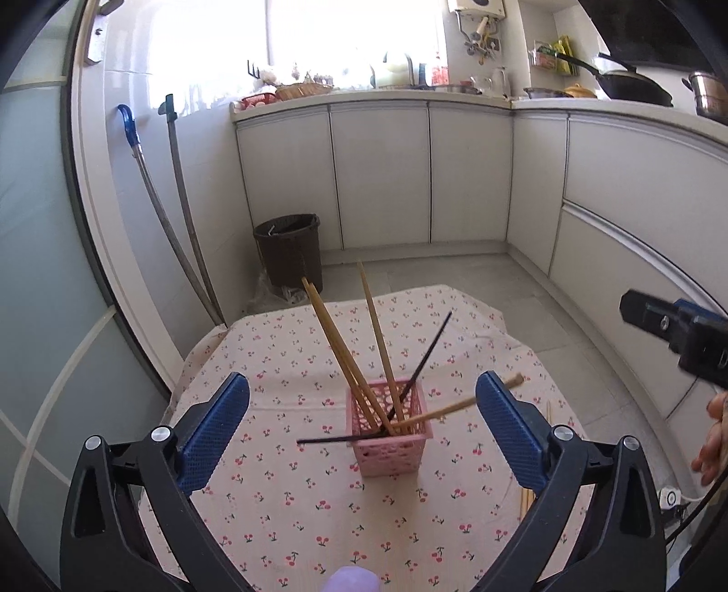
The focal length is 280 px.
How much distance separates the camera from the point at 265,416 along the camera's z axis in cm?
35.6

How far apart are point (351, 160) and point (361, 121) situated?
0.556 feet

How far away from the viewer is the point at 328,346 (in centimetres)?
46.6

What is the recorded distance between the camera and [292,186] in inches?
42.71

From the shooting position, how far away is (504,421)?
7.9cm

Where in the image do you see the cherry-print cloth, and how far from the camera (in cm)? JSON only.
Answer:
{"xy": [291, 506], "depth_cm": 24.4}

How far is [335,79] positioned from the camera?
1.285 meters

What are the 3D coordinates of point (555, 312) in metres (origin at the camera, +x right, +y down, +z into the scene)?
(0.731, 0.057, 0.892)

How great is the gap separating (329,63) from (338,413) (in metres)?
1.802

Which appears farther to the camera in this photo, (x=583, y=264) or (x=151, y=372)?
(x=583, y=264)

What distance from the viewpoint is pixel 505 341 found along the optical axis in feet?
1.447

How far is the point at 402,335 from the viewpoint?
0.477m

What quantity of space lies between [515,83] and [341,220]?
1338 mm

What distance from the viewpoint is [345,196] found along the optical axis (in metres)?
1.123

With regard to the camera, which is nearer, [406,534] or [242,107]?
[406,534]

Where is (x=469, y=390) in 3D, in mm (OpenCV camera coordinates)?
(152, 134, 368)

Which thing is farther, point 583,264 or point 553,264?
point 553,264

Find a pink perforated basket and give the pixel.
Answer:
[392,432]

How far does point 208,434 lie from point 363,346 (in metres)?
0.394
